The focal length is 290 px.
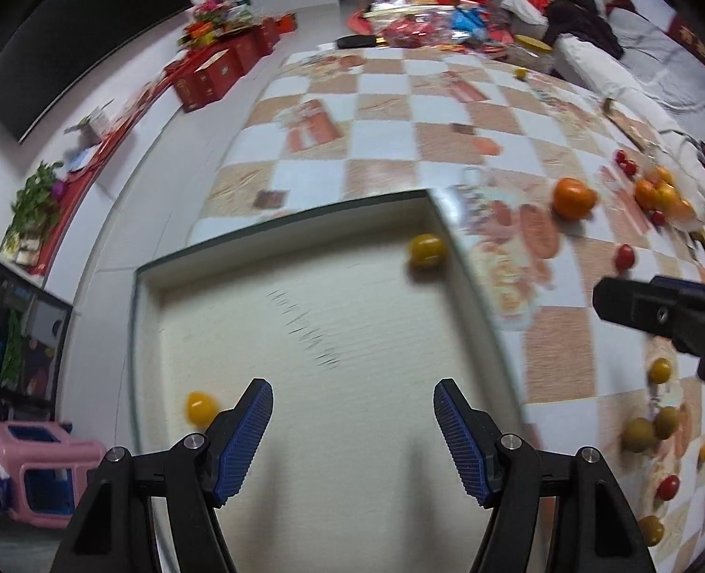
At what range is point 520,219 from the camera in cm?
20.1

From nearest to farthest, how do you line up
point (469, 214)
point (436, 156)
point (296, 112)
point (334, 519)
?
point (334, 519) → point (469, 214) → point (436, 156) → point (296, 112)

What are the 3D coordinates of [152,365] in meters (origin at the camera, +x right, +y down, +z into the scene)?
(-0.135, 0.051, 0.157)

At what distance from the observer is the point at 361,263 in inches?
7.41

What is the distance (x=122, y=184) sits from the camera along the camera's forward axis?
3.572 feet

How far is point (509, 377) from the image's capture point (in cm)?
12.3

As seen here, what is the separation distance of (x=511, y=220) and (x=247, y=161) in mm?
239

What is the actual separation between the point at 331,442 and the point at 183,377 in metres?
0.11

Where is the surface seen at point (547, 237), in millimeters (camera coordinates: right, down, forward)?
(154, -42, 192)

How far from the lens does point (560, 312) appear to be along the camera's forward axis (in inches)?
6.54

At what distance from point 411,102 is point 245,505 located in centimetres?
39.3

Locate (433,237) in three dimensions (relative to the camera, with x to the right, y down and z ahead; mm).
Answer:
(49, -30, 171)

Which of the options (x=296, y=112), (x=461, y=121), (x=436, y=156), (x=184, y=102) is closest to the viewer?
(x=436, y=156)

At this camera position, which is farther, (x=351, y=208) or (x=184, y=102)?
(x=184, y=102)

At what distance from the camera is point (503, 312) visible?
17.1 centimetres

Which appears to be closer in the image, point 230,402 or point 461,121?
point 230,402

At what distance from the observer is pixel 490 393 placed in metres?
0.14

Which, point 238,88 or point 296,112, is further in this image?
point 238,88

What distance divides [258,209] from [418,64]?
0.34m

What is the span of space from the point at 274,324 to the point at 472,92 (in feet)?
1.18

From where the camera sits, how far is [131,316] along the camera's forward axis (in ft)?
0.49

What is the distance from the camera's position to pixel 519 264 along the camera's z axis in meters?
0.18

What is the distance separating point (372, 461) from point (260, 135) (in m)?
0.30
